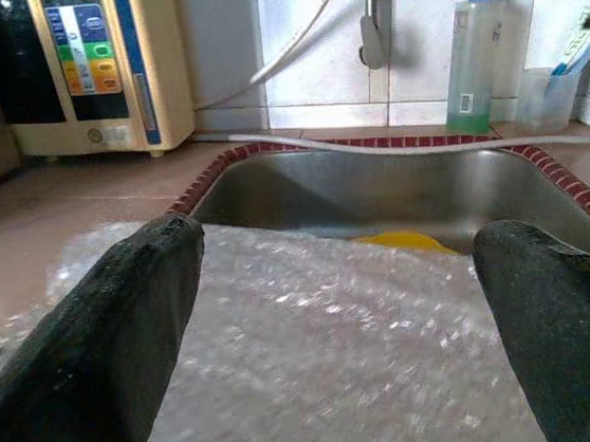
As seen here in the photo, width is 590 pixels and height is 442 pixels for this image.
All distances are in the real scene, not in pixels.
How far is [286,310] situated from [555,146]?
1.487 feet

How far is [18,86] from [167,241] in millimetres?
568

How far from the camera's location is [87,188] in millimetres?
502

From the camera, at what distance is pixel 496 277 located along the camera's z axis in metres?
0.09

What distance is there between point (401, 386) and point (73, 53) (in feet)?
1.66

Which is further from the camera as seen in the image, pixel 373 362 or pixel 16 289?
pixel 16 289

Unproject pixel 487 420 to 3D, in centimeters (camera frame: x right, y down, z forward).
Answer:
(8.0, 8.3, 17.8)

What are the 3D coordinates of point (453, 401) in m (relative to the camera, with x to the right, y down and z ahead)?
(0.069, 0.078, 0.186)

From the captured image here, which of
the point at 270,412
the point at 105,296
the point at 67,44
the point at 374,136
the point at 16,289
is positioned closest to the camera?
the point at 105,296

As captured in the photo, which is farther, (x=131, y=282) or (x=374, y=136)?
(x=374, y=136)

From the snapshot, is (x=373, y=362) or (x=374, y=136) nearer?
(x=373, y=362)

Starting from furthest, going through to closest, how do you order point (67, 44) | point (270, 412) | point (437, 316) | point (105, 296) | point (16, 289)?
1. point (67, 44)
2. point (16, 289)
3. point (437, 316)
4. point (270, 412)
5. point (105, 296)

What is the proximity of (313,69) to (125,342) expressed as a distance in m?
0.62

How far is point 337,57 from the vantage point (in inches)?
24.32

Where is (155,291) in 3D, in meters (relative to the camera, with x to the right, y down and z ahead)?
(-0.024, 0.012, 0.075)

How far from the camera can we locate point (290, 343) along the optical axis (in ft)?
0.73

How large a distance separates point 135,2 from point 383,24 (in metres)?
0.33

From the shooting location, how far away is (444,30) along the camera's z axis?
22.98 inches

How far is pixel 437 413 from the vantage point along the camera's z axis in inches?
7.18

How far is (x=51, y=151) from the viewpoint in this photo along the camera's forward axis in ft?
1.83

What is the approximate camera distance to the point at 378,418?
18.4cm

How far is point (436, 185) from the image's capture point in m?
0.59
